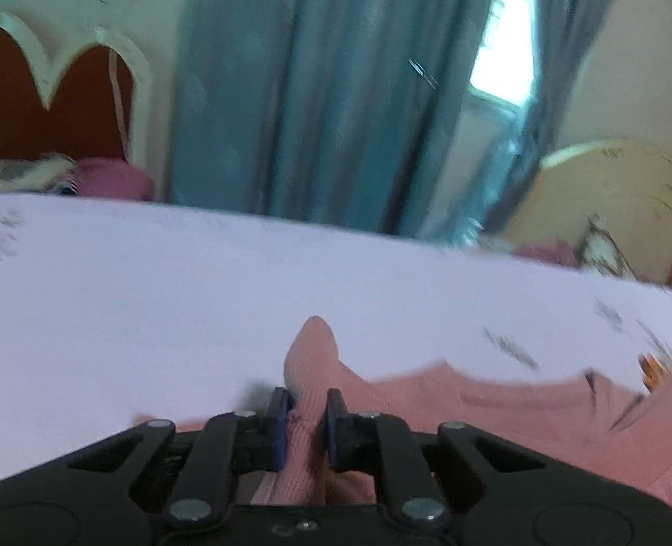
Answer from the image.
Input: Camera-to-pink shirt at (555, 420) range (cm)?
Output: 24.4 centimetres
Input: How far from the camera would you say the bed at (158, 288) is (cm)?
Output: 28.0 centimetres
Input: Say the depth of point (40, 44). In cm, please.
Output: 86.0 centimetres
